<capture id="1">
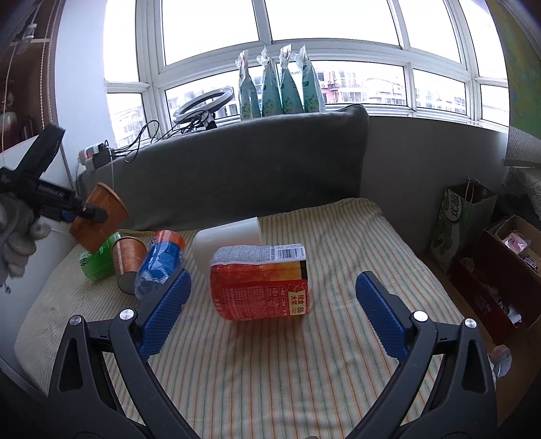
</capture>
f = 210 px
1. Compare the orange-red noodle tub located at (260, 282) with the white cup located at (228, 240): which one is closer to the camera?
The orange-red noodle tub is in front.
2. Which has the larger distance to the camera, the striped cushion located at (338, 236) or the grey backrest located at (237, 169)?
The grey backrest lies farther out.
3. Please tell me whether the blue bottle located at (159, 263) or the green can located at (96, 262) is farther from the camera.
The green can is the farther one.
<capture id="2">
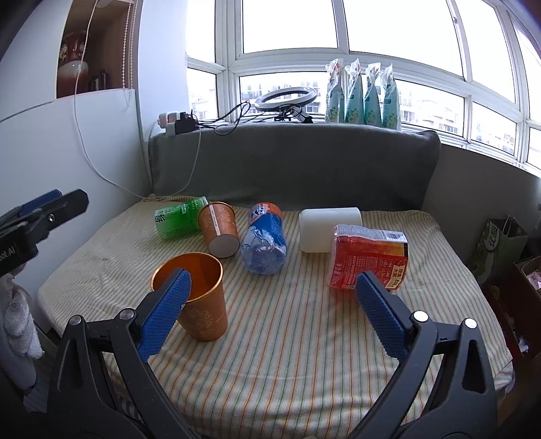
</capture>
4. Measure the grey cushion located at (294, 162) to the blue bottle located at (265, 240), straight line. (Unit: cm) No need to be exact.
Roughly 28 cm in a straight line.
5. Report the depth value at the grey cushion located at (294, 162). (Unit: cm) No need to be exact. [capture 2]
The camera is 51 cm from the grey cushion located at (294, 162).
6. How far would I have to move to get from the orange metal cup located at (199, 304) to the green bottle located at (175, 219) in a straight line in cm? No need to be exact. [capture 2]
It comes to 27 cm.
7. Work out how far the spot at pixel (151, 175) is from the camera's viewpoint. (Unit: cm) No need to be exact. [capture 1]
The spot at pixel (151, 175) sits about 45 cm away.
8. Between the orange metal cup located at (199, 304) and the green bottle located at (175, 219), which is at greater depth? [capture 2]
The green bottle is the more distant one.
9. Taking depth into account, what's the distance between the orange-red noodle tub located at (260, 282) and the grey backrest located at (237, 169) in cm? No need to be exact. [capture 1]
Just about 31 cm.
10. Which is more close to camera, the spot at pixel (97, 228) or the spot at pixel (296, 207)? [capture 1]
That would be the spot at pixel (97, 228).
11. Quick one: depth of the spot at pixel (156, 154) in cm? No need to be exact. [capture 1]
43 cm from the camera.
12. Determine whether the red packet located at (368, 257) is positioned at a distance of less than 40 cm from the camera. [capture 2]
yes
